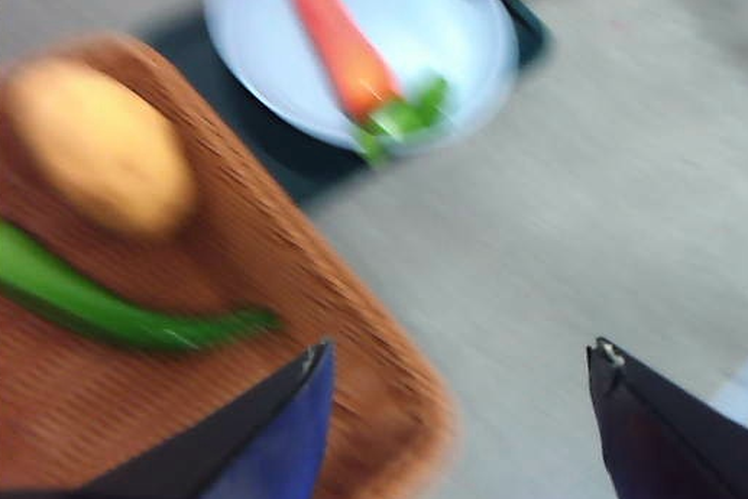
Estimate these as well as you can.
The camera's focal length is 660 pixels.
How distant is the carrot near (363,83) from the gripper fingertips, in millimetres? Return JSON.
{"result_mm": 352}
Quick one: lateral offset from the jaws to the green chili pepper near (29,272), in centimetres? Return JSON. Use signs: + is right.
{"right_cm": -22.0}
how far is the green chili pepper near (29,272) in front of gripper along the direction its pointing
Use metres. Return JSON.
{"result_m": 0.199}
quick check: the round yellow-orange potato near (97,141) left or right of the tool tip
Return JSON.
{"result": "left"}
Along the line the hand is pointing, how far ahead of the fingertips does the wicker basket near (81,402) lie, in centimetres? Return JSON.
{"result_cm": 18.0}
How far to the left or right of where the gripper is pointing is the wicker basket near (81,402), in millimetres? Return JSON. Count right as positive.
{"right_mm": -196}
